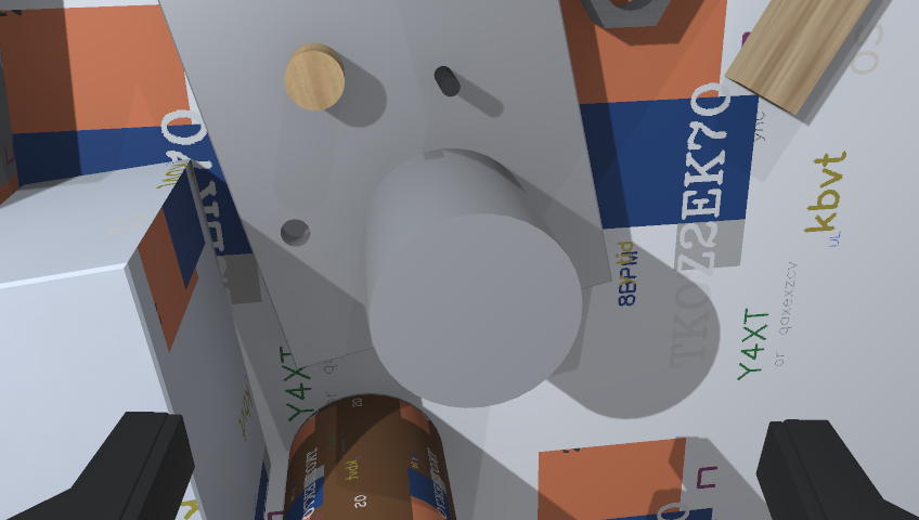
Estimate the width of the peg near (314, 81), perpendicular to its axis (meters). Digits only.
0.015
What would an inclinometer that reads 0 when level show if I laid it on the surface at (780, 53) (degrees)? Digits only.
0
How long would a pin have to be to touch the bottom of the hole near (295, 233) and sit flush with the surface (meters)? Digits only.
0.008
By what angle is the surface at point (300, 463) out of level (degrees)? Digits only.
90
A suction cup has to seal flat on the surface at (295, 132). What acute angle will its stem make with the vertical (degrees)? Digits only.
0
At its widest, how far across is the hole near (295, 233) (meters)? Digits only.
0.008
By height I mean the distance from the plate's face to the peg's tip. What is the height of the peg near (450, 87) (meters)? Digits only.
0.017
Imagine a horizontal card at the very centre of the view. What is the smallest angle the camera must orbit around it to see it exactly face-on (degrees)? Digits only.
24
